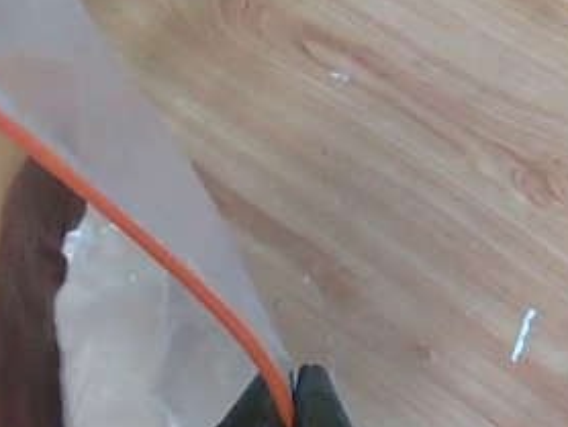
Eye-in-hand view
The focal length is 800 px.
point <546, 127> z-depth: 38.9 centimetres
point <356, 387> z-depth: 35.9 centimetres
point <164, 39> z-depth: 41.7 centimetres
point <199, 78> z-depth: 40.9 centimetres
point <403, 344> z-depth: 36.4 centimetres
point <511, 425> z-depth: 34.9 centimetres
